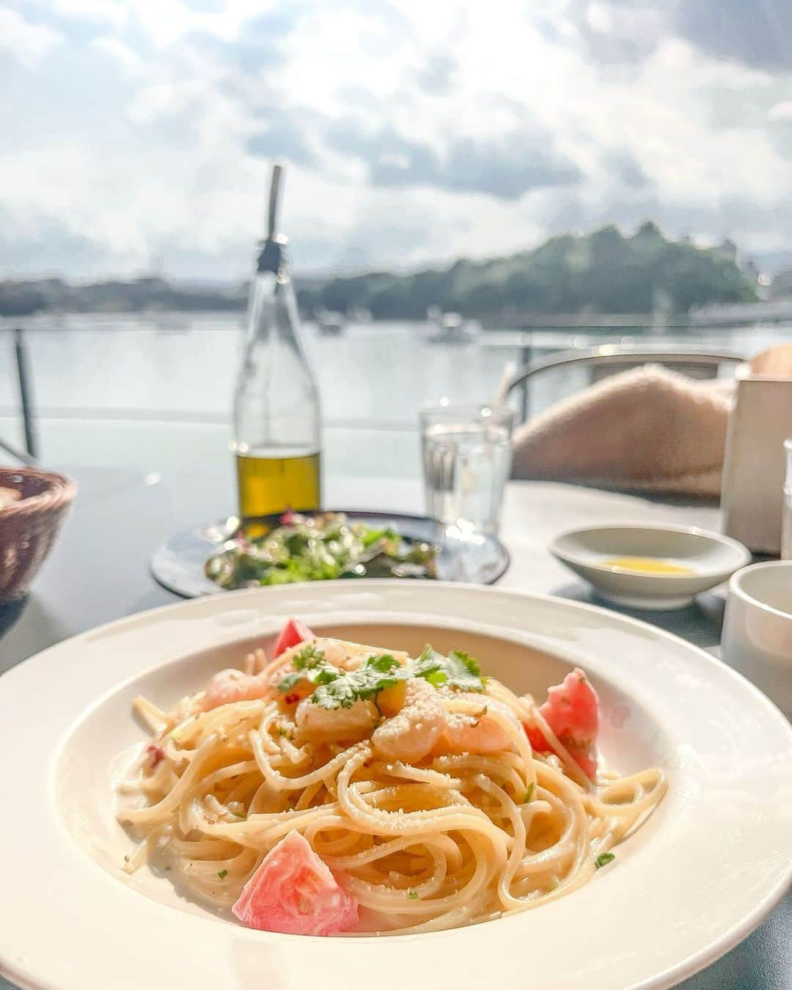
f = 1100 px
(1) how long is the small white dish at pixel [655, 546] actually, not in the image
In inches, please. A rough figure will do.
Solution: 4 inches
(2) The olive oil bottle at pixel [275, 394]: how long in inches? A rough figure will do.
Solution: 9 inches
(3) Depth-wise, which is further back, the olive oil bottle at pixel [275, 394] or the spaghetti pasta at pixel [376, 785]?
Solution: the olive oil bottle
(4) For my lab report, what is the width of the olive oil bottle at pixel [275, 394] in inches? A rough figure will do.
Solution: 2 inches
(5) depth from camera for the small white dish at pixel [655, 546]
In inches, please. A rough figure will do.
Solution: 23 inches
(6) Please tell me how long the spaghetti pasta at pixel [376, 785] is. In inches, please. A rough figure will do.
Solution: 7 inches
